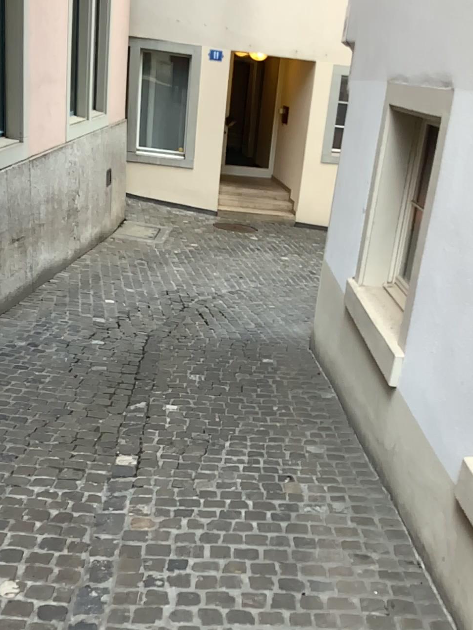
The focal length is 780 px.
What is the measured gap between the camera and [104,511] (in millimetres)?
3250

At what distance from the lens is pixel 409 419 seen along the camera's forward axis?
3.37 metres

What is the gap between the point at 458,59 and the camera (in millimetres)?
3218

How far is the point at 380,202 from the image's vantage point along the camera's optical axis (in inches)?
190

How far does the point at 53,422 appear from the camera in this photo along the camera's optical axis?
4188mm

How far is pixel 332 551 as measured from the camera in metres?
3.03

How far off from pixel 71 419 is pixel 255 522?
1449 mm

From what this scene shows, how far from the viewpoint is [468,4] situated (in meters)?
3.11

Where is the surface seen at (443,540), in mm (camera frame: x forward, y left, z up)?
(2749, -751, -821)

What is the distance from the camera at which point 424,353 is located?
326 centimetres

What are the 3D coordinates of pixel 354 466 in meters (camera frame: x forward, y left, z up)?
(3.91, -0.60, -0.78)

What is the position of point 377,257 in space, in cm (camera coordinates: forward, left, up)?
(488, -89, 36)

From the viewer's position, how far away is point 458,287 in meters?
2.96
